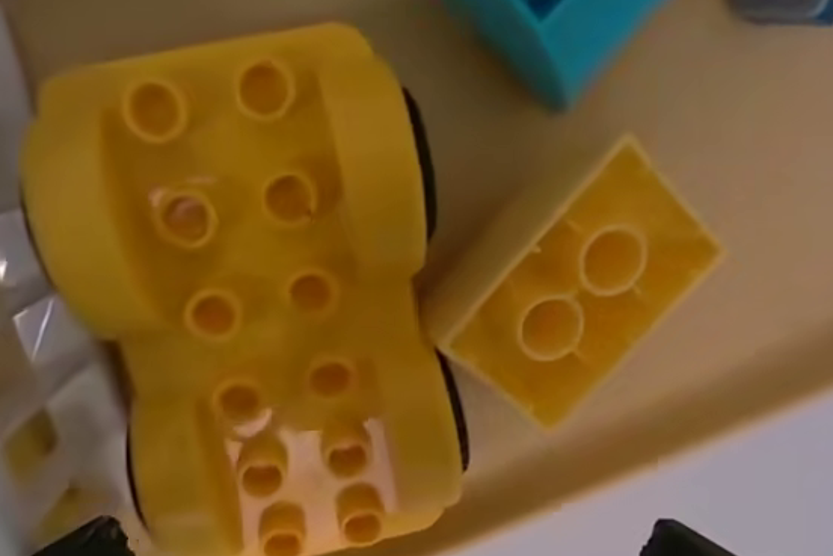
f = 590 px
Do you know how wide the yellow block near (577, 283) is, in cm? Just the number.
4.7

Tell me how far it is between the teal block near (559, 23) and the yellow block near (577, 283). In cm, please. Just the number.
4.3

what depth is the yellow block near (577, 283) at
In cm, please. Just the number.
10.6

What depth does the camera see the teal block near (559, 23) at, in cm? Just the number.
9.2

